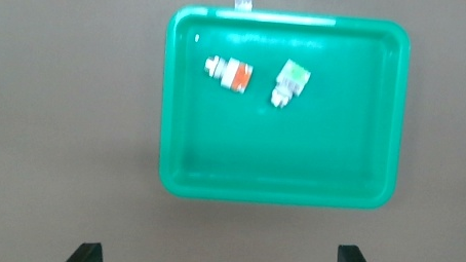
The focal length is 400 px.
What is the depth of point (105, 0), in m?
0.552
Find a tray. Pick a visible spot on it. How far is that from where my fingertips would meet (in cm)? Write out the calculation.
Where the fingertips would meet: pixel (221, 253), depth ≈ 16.4 cm
Tray: pixel (325, 150), depth ≈ 58.3 cm
Ahead = object depth - fingertip depth = 58.3 - 16.4 = 41.9 cm
Right of the fingertips ≈ 12.7 cm
Down from the fingertips ≈ 0.7 cm
Distance = √(ahead² + right² + down²) = √(41.9² + 12.7² + 0.7²) = 43.8 cm
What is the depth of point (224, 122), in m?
0.575
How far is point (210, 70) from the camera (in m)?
0.558
